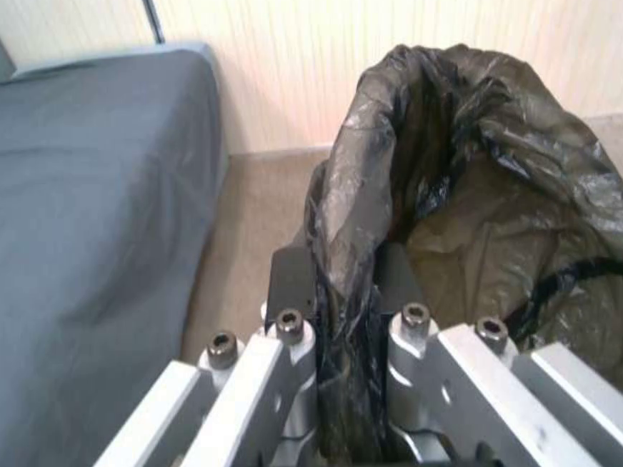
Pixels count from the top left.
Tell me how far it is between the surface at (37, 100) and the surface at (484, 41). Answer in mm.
Somewhere around 1023 millimetres.
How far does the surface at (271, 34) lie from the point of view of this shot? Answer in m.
0.856 metres or so.
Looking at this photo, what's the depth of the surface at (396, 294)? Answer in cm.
Approximately 10.6 centimetres.
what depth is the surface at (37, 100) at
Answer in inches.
Depth: 29.4 inches.
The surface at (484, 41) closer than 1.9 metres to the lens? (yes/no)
Yes
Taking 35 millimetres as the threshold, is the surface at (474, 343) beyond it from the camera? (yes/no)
Yes
